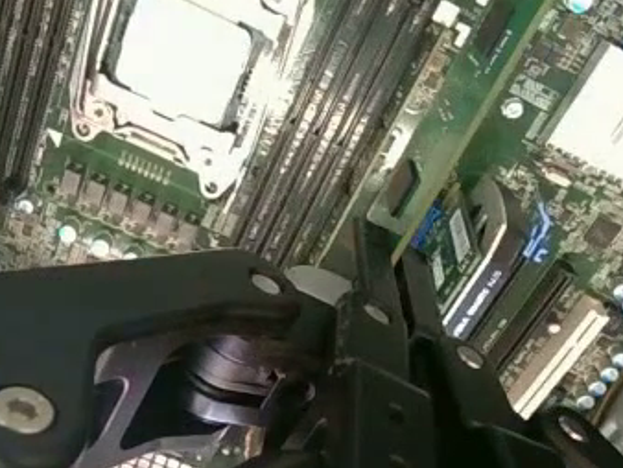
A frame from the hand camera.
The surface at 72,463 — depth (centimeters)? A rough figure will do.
7 centimeters
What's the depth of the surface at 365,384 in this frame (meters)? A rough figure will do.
0.10 meters
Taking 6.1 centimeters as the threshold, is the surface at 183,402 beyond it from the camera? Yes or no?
Yes
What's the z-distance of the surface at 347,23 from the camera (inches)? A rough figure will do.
11 inches
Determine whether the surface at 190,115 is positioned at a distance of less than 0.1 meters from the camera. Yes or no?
No
